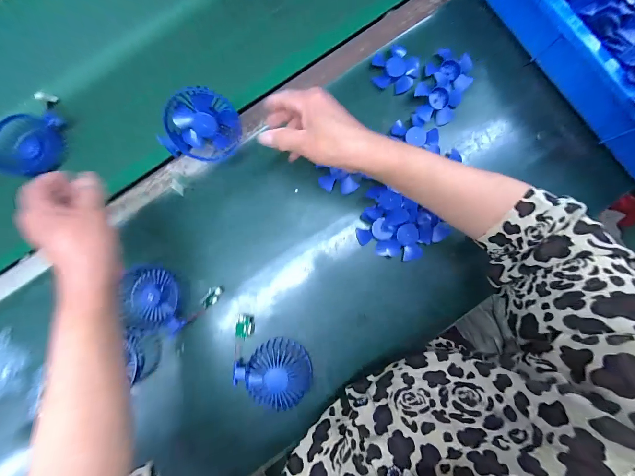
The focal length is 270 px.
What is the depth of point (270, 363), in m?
0.35
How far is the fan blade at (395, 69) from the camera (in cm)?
41.6
